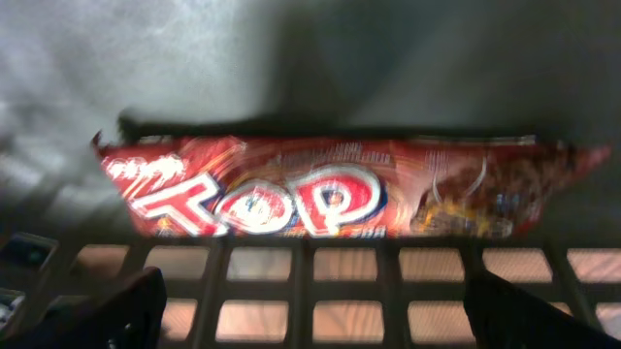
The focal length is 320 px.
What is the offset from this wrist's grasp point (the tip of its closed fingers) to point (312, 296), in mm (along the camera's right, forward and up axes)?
(1, 28, -14)

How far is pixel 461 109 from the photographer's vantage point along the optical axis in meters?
0.10

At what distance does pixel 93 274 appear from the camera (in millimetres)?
131

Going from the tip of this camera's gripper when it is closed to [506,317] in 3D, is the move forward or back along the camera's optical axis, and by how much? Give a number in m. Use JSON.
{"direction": "back", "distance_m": 0.020}

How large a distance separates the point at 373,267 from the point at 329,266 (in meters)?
0.02

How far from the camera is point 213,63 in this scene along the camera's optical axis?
3.77 inches

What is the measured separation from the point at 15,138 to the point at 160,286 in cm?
8.6

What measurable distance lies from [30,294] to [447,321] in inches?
6.40

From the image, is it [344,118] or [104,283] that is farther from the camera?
[104,283]

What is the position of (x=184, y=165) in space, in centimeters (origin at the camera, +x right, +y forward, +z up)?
(-4.3, 10.6, 0.3)

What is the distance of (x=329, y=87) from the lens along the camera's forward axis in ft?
0.33

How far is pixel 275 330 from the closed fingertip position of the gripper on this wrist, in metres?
0.04

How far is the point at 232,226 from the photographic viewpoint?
0.398ft

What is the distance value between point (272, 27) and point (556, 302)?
14.3 cm

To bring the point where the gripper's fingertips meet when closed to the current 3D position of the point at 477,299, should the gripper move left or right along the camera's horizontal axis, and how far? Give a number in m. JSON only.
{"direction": "right", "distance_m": 0.048}

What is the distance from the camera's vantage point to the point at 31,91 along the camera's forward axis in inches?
4.13

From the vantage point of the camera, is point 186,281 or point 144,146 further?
point 186,281

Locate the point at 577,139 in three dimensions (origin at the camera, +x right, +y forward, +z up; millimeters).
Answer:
(93, 109, 13)

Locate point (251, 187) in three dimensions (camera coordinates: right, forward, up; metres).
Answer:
(-0.021, 0.109, -0.004)

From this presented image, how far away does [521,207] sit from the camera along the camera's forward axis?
0.361ft

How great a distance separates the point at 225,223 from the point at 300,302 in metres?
0.04

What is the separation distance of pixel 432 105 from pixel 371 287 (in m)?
0.07

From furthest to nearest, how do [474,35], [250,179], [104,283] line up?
[104,283], [250,179], [474,35]

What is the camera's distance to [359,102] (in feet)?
0.34

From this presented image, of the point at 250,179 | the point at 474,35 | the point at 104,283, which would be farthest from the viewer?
the point at 104,283

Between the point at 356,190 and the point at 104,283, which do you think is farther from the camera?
the point at 104,283

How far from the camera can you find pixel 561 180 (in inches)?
4.18
